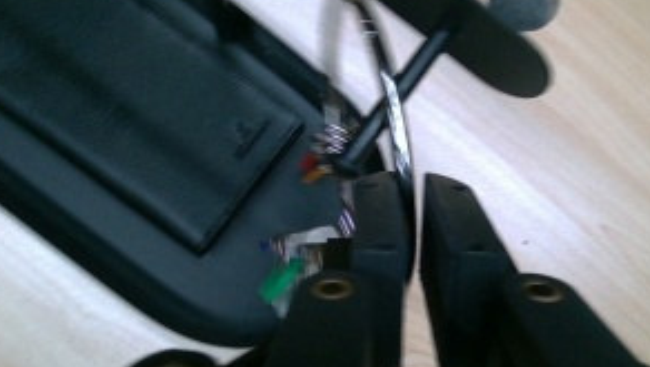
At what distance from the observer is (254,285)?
0.920ft

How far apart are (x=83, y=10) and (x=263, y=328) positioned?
0.683 feet

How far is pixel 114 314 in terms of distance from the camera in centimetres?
27.7

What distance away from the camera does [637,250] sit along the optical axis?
293 mm

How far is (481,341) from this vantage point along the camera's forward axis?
7.9cm

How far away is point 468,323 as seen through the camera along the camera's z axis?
0.258 feet

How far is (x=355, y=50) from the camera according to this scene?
0.977 ft

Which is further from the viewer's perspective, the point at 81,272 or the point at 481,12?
the point at 81,272

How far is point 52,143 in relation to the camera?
0.283 m

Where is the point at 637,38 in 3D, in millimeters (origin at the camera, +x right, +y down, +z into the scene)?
(207, -96, 304)

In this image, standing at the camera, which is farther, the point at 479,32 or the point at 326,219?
the point at 326,219

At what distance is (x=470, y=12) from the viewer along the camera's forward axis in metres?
0.100

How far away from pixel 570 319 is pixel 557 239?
257 millimetres

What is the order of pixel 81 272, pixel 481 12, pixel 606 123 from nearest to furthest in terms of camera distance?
pixel 481 12 < pixel 81 272 < pixel 606 123

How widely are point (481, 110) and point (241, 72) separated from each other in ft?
0.484

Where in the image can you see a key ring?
(377, 83)

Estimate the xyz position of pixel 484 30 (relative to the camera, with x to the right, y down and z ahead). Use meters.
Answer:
(0.034, -0.033, 0.102)

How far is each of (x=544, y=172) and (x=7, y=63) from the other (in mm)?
319
